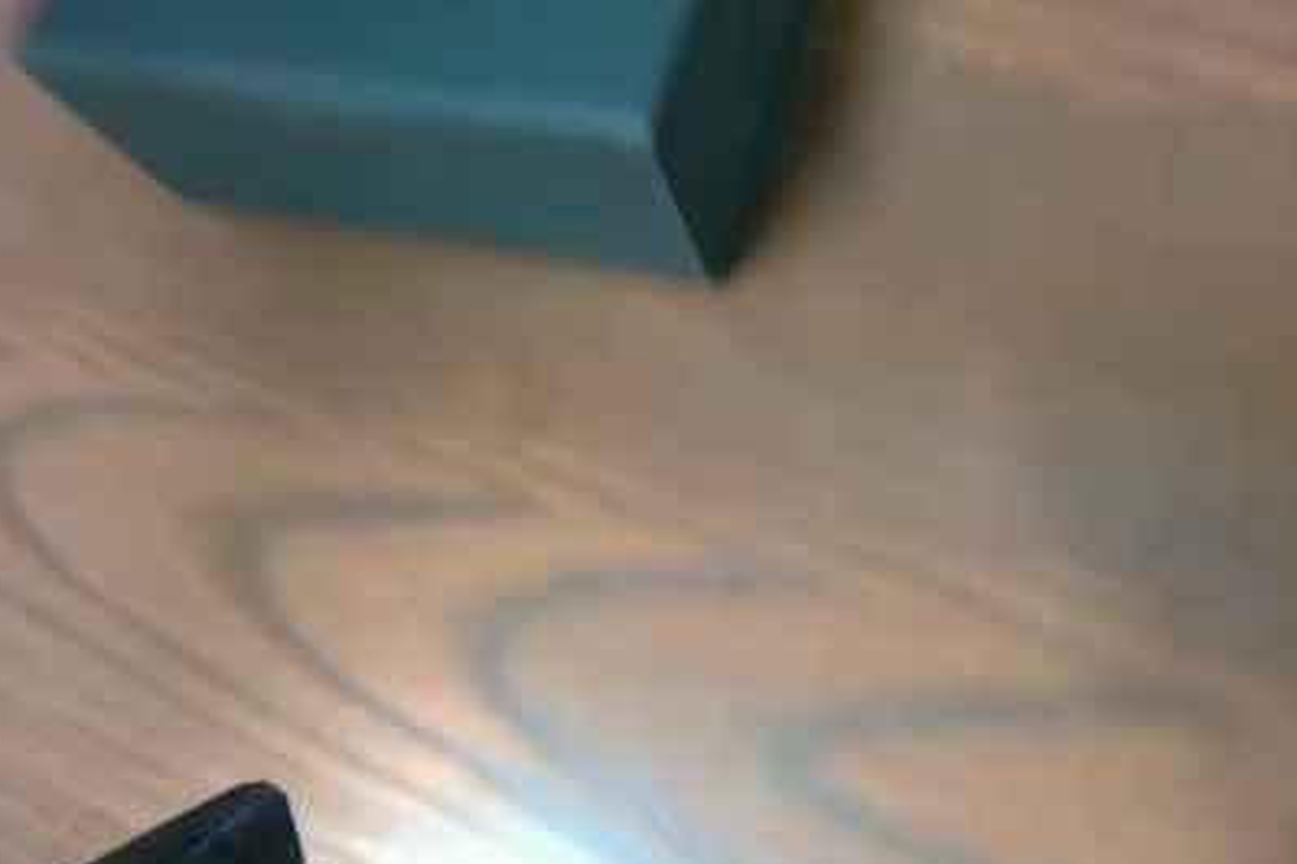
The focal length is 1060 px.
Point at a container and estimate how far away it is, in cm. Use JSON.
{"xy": [422, 40], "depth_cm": 27.4}
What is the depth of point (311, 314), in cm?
36.4
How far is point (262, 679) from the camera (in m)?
0.323
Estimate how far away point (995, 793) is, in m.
0.273
